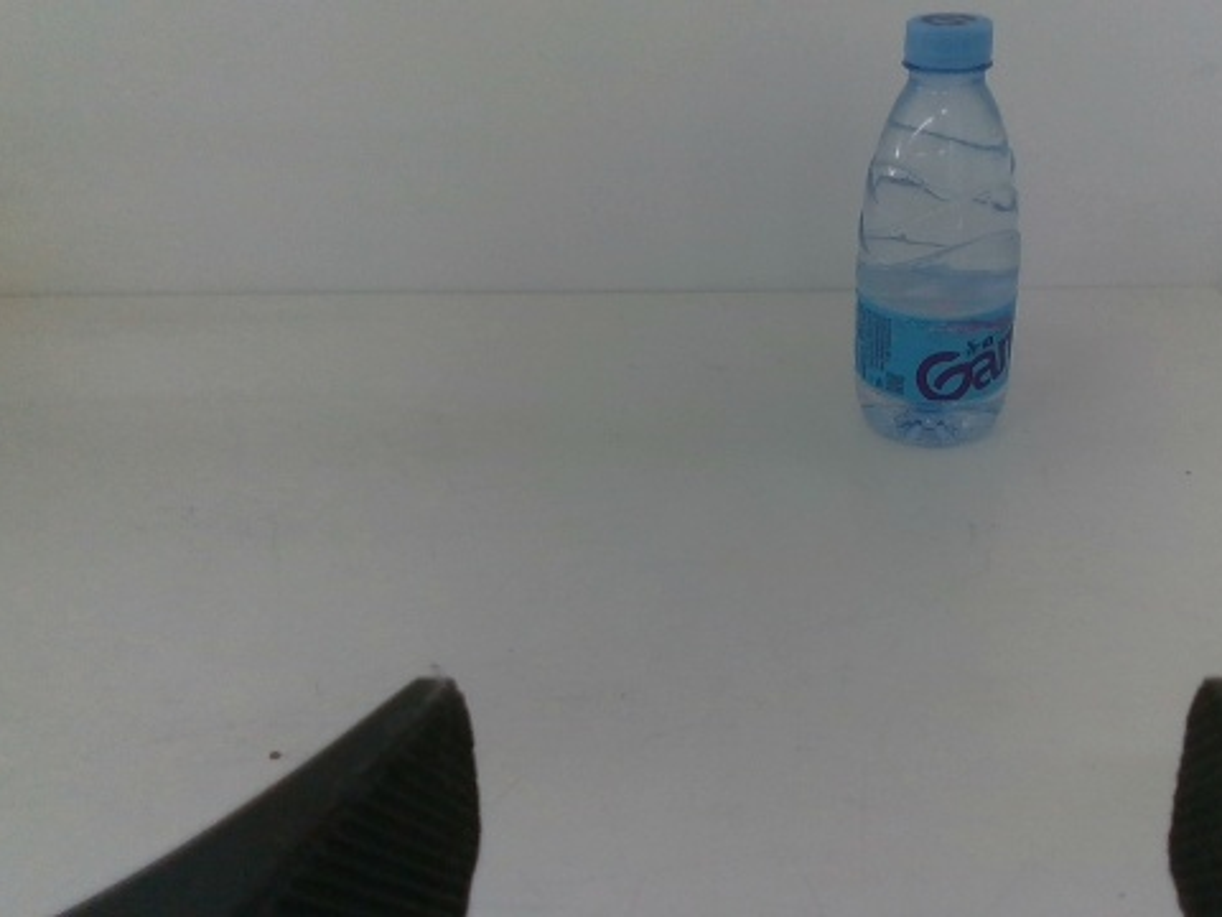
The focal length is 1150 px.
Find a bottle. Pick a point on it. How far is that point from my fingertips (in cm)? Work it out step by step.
Where the fingertips would meet: at (820, 775), depth ~ 11.9 cm
Bottle: at (938, 230), depth ~ 43.6 cm
Ahead = object depth - fingertip depth = 43.6 - 11.9 = 31.7 cm
Right of the fingertips ~ 6.4 cm
Down from the fingertips ~ -12.1 cm
Total distance = sqrt(ahead**2 + right**2 + down**2) = sqrt(31.7**2 + 6.4**2 + (-12.1)**2) = 34.5 cm
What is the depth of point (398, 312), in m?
0.614
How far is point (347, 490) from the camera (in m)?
0.462
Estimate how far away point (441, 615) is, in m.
0.392
